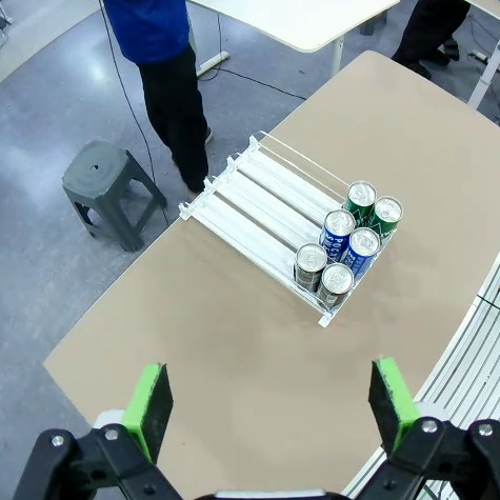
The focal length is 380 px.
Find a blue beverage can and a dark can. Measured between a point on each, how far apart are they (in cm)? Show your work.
Blue beverage can: pixel (340, 223), depth ≈ 61.8 cm
Dark can: pixel (310, 257), depth ≈ 61.5 cm
Difference in the image plane ≈ 7.6 cm
Depth difference = 61.8 − 61.5 = 0.3 cm
Distance = √(difference in the image plane² + depth difference²) = √(7.6² + 0.3²) = 7.6 cm
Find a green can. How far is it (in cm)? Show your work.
Pixel: (361, 195)
Edge pixels: (346, 199), (372, 207)
Size in the image = √((372 − 346)² + (207 − 199)²) = 27 px
True size ≈ 4.7 cm
Distance = focal length × true size / size in the image = 380 × 4.7 / 27 = 66.1 cm
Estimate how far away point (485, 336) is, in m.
0.81
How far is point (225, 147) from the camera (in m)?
1.99
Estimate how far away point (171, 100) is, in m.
1.18
